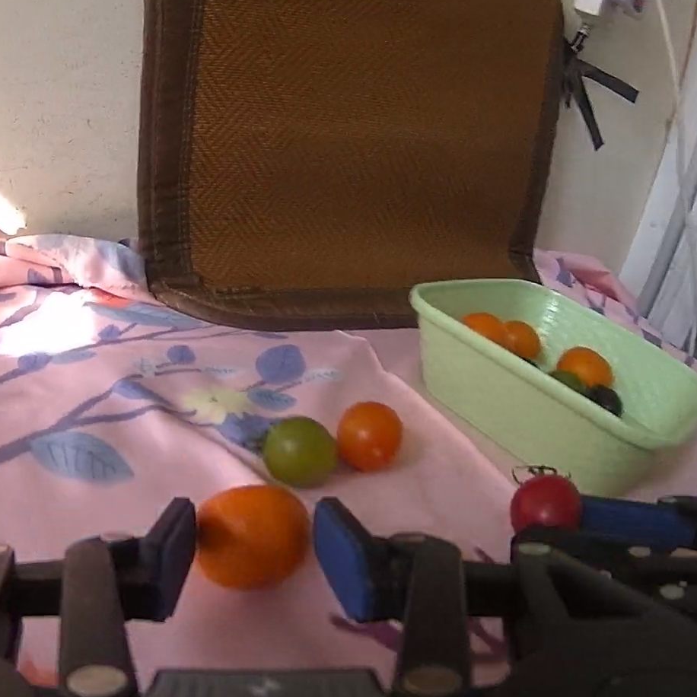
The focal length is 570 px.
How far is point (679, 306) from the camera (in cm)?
58.1
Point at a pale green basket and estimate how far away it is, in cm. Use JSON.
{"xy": [527, 411], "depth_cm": 25.0}
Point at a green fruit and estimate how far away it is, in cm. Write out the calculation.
Position in the image: (299, 449)
Edges: (272, 425), (324, 478)
Span in the image = sqrt((324 - 272)^2 + (478 - 425)^2) = 74 px
Physical span ≈ 2.9 cm
Depth = focal length * physical span / span in the image = 570 * 2.9 / 74 = 22.3 cm
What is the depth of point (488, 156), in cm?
44.1
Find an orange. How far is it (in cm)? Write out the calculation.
Position in the image: (253, 531)
Edges: (253, 485), (253, 588)
Span in the image = 588 - 485 = 103 px
Physical span ≈ 2.8 cm
Depth = focal length * physical span / span in the image = 570 * 2.8 / 103 = 15.5 cm
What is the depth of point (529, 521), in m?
0.177
